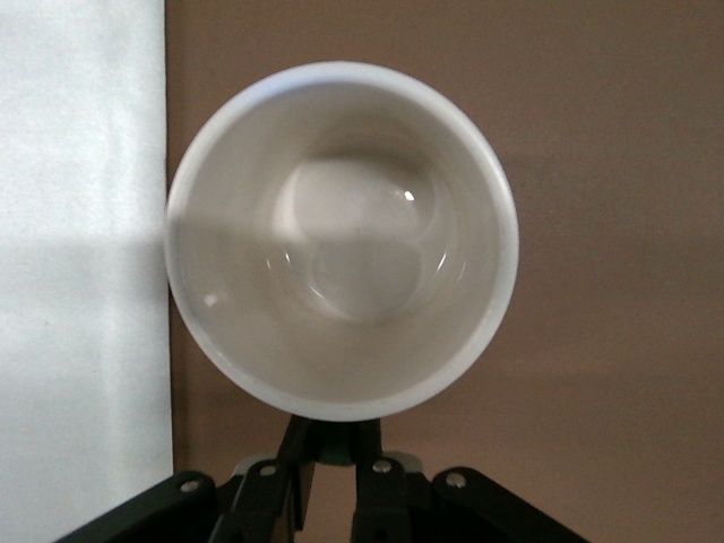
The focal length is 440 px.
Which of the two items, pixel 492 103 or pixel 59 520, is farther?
pixel 59 520

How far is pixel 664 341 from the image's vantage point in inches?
8.46

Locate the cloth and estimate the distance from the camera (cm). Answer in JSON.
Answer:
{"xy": [79, 284], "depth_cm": 21.6}

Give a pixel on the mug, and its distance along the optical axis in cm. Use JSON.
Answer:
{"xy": [341, 238], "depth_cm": 19.8}

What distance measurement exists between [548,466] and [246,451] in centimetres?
15.5

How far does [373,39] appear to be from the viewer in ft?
0.665

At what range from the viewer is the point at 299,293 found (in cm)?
19.5

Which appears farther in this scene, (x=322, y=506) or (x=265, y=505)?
(x=322, y=506)

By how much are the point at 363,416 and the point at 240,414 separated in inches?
4.64

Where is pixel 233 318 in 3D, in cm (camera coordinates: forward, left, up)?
(14.2, 4.3, -1.5)

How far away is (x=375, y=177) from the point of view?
0.194m

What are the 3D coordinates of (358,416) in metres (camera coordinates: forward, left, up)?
(0.126, 0.002, -0.042)

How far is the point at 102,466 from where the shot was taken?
0.739 ft

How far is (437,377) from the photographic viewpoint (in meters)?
0.132

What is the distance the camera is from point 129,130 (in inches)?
8.20

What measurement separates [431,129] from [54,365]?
8.55 inches

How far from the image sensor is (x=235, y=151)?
13.4cm

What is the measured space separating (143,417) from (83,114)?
0.500ft

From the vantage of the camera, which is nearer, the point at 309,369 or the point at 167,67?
the point at 309,369
